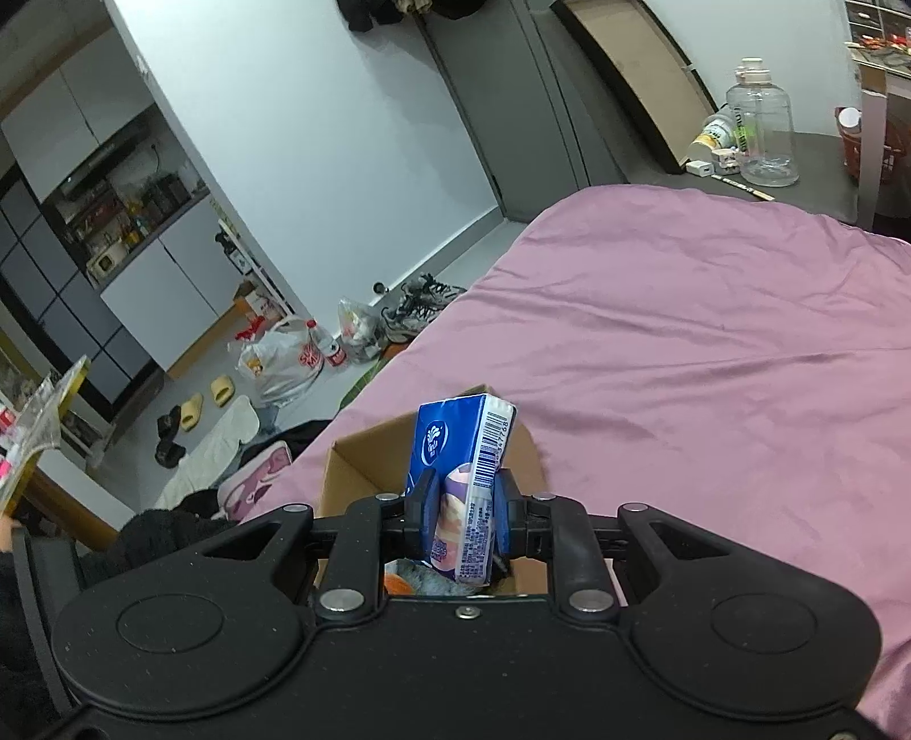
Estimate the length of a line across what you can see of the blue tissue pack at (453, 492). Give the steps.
Physical size ~ 5.9 cm
Edge pixels: (441, 572), (469, 396)
Apparent size = sqrt((469 - 441)**2 + (572 - 396)**2) = 178 px
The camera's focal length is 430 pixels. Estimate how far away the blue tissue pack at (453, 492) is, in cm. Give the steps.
Depth = focal length * physical size / apparent size = 430 * 5.9 / 178 = 14.3 cm
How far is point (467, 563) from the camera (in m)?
0.12
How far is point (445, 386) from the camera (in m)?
0.46
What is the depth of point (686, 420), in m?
0.31
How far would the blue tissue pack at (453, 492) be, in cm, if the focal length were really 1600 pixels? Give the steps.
Depth = focal length * physical size / apparent size = 1600 * 5.9 / 178 = 53.0 cm
